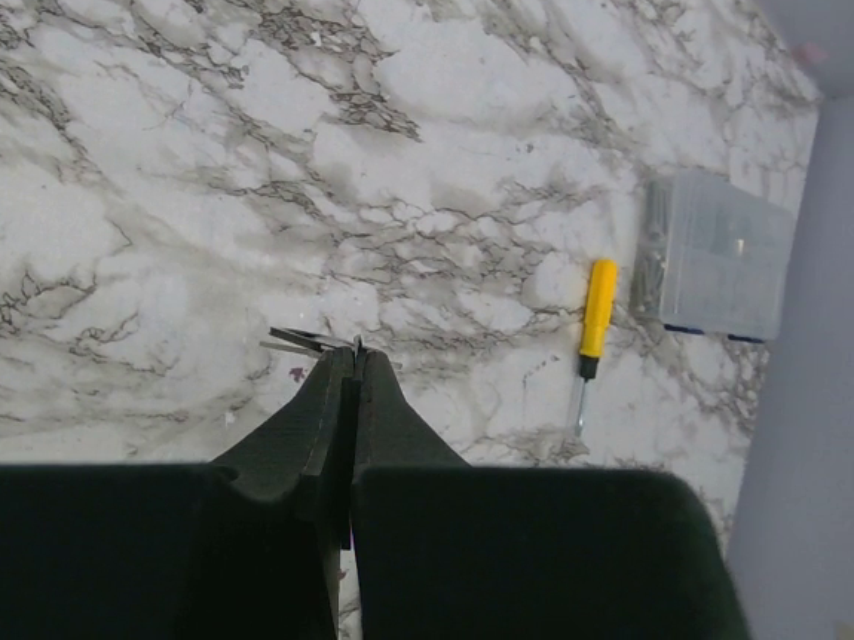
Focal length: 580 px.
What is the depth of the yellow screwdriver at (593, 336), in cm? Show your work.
Actual size ≈ 14.9 cm
Edges: (577, 435), (606, 260)
Apparent size = sqrt((606 - 577)^2 + (435 - 260)^2) = 177 px
Depth = focal length * actual size / apparent size = 580 * 14.9 / 177 = 48.8 cm
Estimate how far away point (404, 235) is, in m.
0.381
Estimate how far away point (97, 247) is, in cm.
28.1
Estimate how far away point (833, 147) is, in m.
0.718
